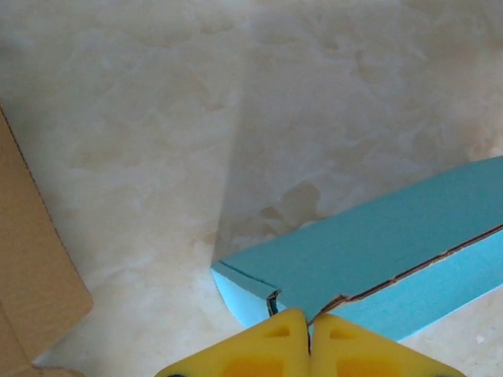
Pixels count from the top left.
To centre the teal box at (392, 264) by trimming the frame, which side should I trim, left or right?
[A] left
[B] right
[A] left

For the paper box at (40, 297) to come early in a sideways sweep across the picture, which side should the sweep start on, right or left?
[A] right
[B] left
[B] left

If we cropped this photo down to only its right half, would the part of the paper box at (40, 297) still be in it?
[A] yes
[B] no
[B] no

